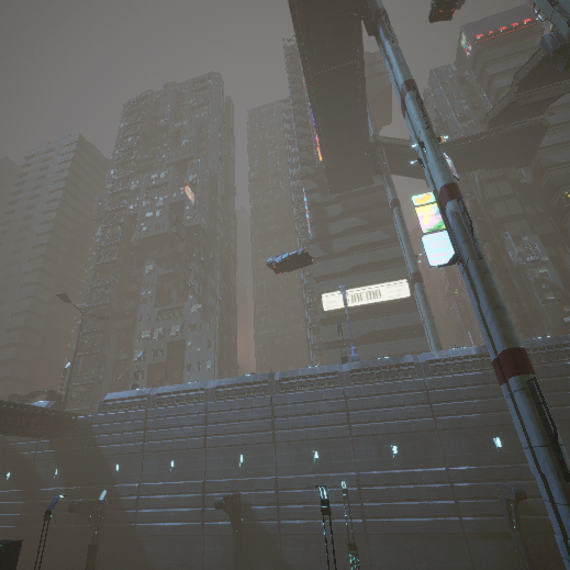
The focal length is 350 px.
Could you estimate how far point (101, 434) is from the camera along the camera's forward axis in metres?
31.8

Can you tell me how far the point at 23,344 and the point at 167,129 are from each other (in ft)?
167

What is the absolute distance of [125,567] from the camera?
86.8 feet

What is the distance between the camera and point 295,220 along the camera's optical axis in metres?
56.6

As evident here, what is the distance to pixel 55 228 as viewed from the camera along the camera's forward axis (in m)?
70.8

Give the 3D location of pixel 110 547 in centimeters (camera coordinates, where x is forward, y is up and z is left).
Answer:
(2734, -2108, 1408)

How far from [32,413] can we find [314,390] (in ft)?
78.7

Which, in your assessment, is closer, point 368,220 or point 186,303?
point 368,220

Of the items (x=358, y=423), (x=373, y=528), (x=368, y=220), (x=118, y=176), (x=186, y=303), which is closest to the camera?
(x=373, y=528)

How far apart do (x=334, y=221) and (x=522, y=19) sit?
41.6m

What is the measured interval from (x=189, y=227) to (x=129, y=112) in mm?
40763

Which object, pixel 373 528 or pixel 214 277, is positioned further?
pixel 214 277

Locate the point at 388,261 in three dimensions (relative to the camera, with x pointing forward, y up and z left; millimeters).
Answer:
(45709, 2928, -12991)

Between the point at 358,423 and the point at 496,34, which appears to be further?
the point at 496,34

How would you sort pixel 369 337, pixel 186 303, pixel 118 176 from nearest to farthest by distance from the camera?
pixel 369 337 < pixel 186 303 < pixel 118 176

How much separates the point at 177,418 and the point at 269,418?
8452 millimetres

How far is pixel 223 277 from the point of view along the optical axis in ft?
200

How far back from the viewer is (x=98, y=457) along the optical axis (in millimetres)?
30915

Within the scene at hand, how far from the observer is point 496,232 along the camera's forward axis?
145ft

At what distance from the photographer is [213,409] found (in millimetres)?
30064

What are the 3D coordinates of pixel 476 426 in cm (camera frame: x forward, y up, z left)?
(2504, -975, -1304)

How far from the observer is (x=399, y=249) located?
1783 inches

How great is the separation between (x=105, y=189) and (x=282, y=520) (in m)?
69.5
